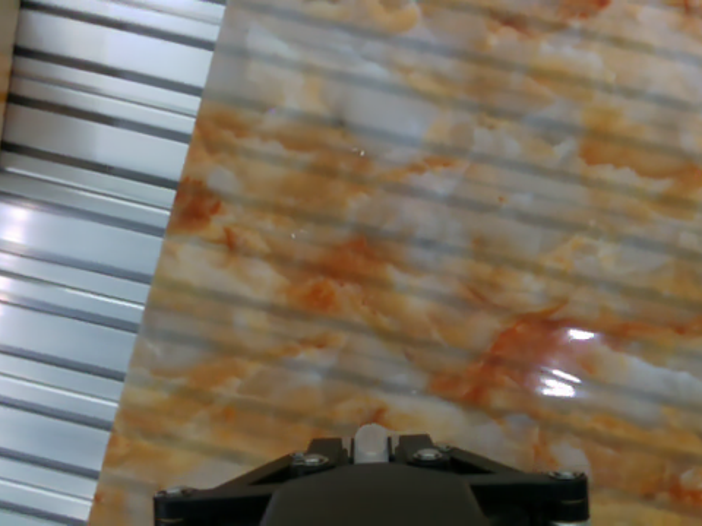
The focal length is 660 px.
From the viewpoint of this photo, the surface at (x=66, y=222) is fifty-five centimetres away.
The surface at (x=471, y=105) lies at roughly fifty-five centimetres from the camera.
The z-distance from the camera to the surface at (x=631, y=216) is fifty-four centimetres.
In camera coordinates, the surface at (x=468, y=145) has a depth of fifty-five centimetres.
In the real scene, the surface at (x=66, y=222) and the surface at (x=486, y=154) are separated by thirty-five centimetres, point to point.
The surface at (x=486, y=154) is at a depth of fifty-four centimetres.
